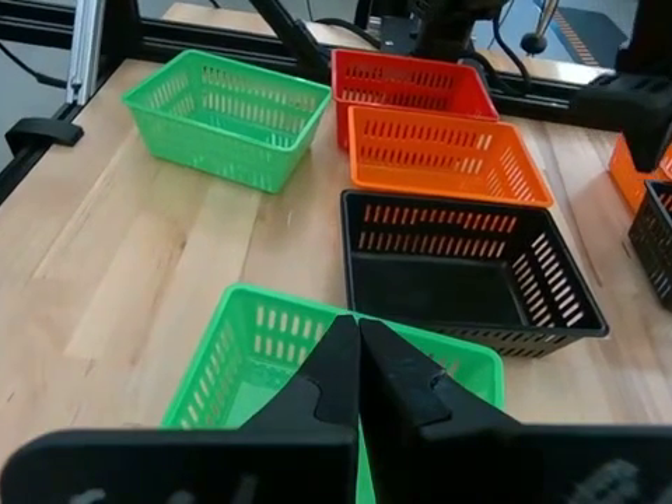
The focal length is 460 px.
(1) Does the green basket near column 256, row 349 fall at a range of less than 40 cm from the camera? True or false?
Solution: true
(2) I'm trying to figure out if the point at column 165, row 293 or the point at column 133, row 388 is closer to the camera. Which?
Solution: the point at column 133, row 388
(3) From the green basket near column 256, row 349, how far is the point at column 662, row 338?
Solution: roughly 29.7 cm
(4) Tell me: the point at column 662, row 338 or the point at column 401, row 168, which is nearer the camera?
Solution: the point at column 662, row 338
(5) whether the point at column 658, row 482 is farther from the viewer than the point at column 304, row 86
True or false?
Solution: false
